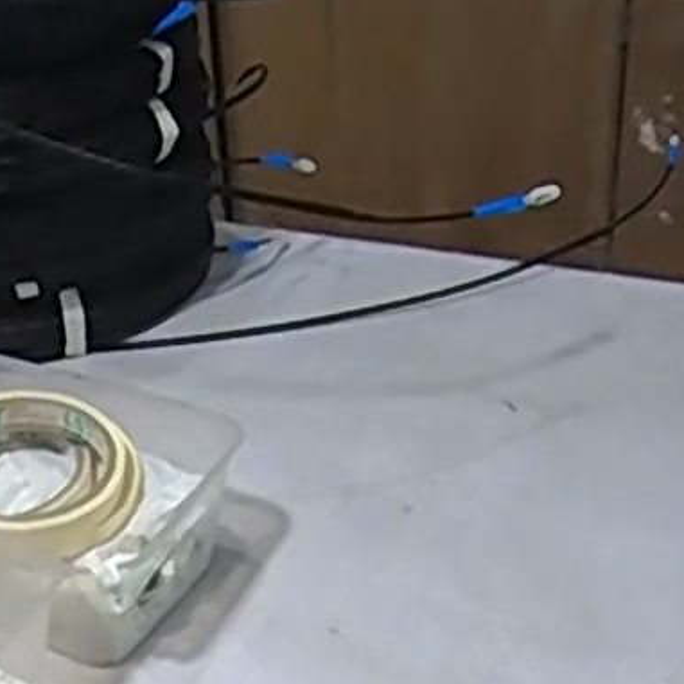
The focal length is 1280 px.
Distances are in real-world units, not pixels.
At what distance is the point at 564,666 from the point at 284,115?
43.05 inches

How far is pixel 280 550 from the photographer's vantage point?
0.626 meters

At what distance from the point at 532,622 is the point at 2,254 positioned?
0.371m

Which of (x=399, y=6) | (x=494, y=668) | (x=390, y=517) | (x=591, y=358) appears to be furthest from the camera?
(x=399, y=6)

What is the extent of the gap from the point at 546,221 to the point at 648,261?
0.124m

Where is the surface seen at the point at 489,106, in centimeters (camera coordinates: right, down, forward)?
(16.4, -26.3, 144.6)

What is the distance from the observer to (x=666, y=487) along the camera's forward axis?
2.136ft

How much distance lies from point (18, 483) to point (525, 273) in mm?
409

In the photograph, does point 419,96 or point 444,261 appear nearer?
point 444,261

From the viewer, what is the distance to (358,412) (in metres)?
0.728

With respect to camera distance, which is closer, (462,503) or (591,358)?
(462,503)

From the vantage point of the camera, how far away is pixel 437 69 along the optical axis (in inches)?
57.15

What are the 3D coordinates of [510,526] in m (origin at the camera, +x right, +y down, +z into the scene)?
(0.083, 0.091, 0.633)

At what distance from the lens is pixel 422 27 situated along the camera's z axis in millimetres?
1434

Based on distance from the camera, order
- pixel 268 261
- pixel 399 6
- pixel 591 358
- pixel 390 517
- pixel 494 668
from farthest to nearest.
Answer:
1. pixel 399 6
2. pixel 268 261
3. pixel 591 358
4. pixel 390 517
5. pixel 494 668

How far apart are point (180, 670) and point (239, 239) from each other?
40.8cm

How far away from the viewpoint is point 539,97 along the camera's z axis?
141.6 centimetres

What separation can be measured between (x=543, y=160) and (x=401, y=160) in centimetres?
17.2

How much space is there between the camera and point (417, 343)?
0.793m

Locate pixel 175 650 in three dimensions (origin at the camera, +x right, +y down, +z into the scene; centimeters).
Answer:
(-7.4, 13.7, 56.6)

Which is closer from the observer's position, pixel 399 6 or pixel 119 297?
pixel 119 297

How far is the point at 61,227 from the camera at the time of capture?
741 mm

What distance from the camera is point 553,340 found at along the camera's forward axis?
796 mm
